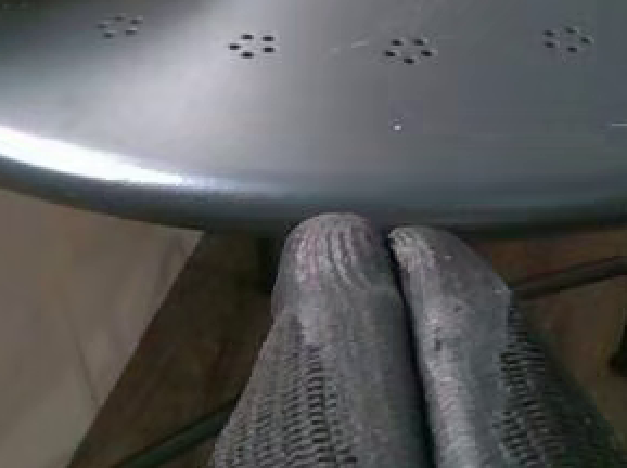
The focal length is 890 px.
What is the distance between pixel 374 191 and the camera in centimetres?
23.2

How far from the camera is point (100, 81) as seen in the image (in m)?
0.281

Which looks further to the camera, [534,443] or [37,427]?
[37,427]

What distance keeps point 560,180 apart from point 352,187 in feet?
0.179

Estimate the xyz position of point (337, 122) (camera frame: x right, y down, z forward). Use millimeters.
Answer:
(7, -33, 256)

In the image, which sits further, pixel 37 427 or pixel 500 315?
pixel 37 427

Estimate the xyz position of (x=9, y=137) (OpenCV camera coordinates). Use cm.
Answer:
(-9.0, -2.9, 26.2)

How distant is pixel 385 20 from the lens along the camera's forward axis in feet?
0.979

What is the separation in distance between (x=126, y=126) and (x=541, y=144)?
0.120 meters

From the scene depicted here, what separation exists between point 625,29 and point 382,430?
0.254 meters

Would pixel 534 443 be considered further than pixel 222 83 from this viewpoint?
No

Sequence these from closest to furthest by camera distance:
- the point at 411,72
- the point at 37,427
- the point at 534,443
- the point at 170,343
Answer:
1. the point at 534,443
2. the point at 411,72
3. the point at 37,427
4. the point at 170,343

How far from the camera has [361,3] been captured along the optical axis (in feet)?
1.014

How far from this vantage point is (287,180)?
238mm

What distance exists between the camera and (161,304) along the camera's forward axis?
113.2 cm

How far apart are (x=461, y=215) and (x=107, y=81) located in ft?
0.408

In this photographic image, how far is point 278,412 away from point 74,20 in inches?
10.83

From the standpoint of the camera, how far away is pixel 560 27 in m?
0.288

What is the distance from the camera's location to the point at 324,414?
0.211 ft

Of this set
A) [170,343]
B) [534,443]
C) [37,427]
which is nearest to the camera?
[534,443]

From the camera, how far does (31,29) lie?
310 mm

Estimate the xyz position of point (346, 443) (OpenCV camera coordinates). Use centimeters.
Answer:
(0.2, 1.4, 6.3)

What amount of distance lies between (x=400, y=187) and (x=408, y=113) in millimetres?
33
